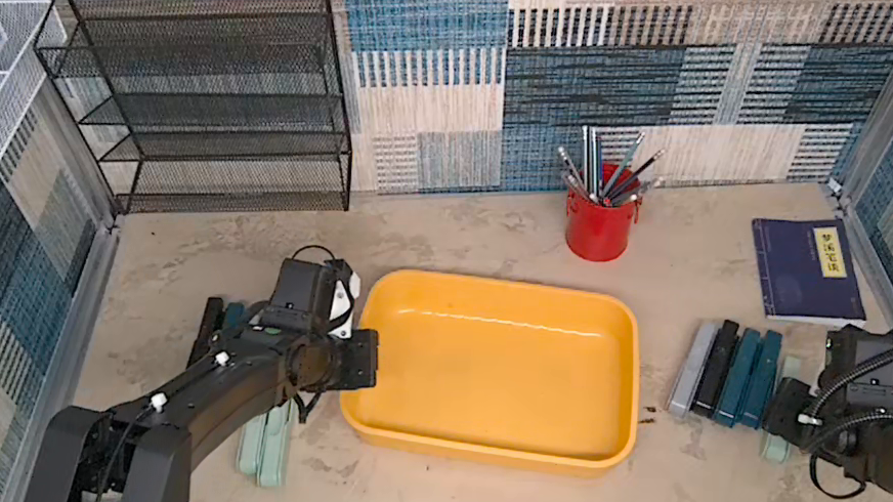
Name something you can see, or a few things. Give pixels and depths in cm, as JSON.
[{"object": "red pen cup", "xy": [596, 231], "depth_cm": 111.5}]
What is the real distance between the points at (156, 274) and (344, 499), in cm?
46.2
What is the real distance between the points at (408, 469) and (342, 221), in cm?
42.7
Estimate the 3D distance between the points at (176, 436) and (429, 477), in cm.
48.6
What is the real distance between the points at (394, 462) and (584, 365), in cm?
28.0
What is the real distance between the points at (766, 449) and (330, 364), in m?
0.530
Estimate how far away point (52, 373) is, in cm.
109.6
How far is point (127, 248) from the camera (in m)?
1.185
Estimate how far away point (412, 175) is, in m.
1.242
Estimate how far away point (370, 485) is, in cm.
93.3
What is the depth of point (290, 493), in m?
0.932
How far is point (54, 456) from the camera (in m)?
0.498
